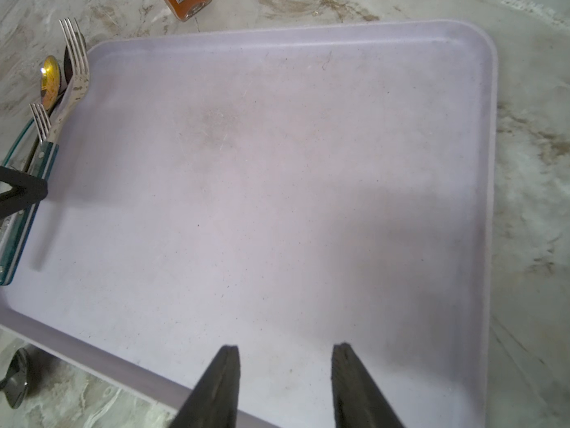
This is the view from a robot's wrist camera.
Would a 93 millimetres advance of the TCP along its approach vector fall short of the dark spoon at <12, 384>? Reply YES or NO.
NO

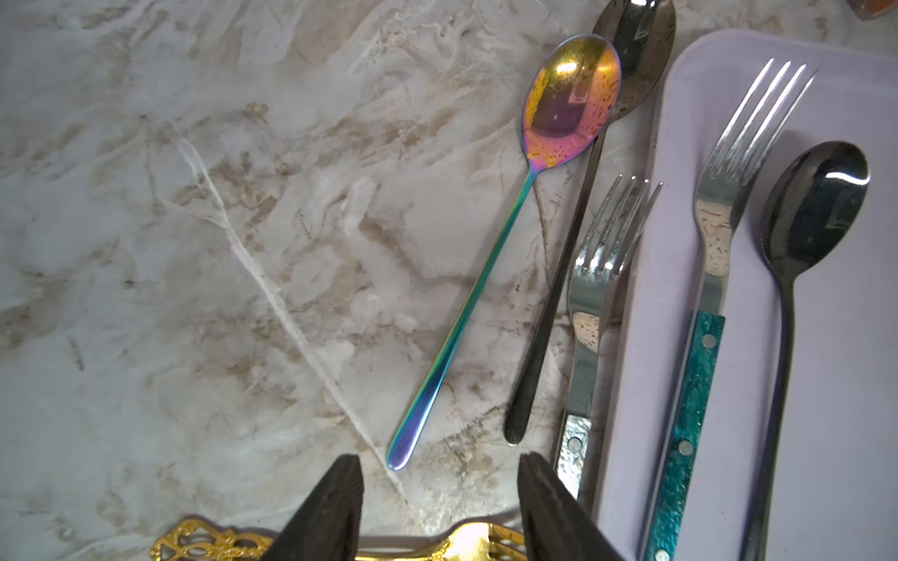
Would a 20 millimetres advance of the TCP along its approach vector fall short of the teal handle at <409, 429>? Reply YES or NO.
YES

